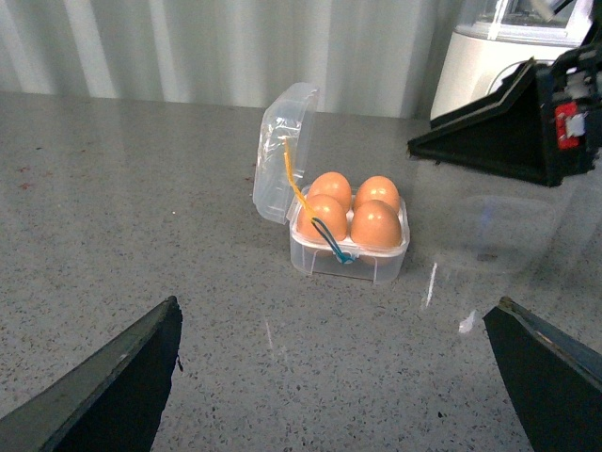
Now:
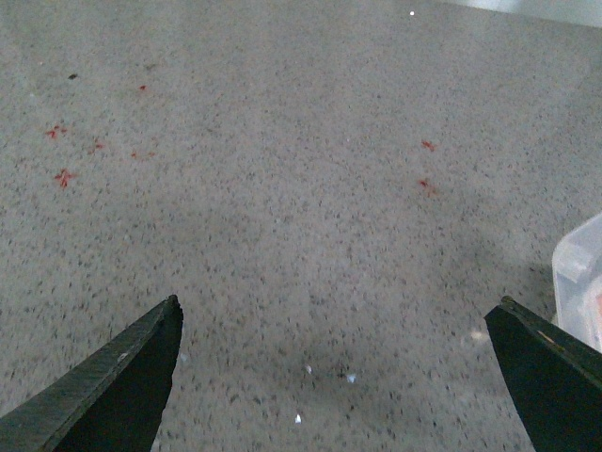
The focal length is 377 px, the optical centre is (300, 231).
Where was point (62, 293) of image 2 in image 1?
[17, 226]
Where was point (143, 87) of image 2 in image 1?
[83, 151]
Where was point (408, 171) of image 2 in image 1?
[239, 176]
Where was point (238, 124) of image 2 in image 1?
[140, 163]
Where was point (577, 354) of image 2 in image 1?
on the gripper
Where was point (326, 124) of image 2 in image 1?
[196, 161]
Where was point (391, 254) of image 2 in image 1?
[216, 205]
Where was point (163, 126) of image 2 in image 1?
[92, 165]
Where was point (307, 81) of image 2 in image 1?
[189, 144]
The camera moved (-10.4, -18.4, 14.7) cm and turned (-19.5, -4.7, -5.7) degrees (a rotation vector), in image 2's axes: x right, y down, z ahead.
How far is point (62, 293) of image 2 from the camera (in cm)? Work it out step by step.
Same point in image 1: (17, 226)
Lens distortion: small
Corrected for the turn = (17, 226) rotated by (19.5, 4.7, 5.7) degrees = (52, 68)
Shift in y = 68 - 293 = -225 px
Pixels from centre = 68 - 231 = -163 px
Depth = (focal length * move down - pixels from centre * move ahead) / shift = (377 * (-18.4) - (-163) * 14.7) / (-225) = (-6936.8 - (-2396.1)) / (-225) = -4540.7 / (-225) = 20.2 cm
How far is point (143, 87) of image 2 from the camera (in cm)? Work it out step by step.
Same point in image 1: (83, 151)
Lens distortion: small
Corrected for the turn = (83, 151) rotated by (19.5, 4.7, 5.7) degrees = (110, -16)
Shift in y = -16 - 87 = -103 px
Pixels from centre = -16 - 231 = -247 px
Depth = (focal length * move down - pixels from centre * move ahead) / shift = (377 * (-18.4) - (-247) * 14.7) / (-103) = (-6936.8 - (-3630.9)) / (-103) = -3305.9 / (-103) = 32.1 cm
